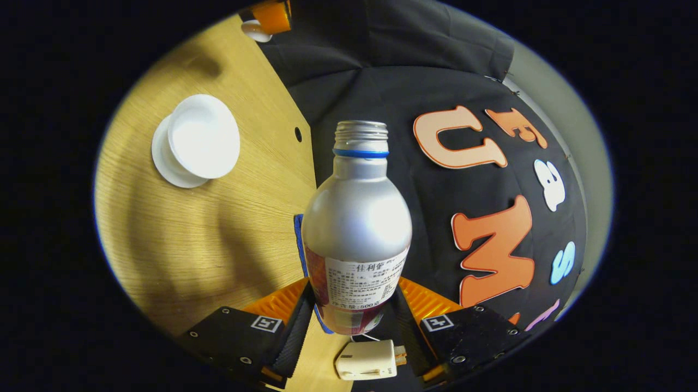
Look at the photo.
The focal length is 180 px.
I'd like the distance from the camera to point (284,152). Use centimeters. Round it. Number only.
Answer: 35
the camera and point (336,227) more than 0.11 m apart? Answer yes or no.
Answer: no
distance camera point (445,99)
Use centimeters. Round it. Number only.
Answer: 44
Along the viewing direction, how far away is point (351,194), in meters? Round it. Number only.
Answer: 0.08
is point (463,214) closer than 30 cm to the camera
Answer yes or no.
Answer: no
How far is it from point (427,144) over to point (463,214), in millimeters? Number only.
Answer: 238
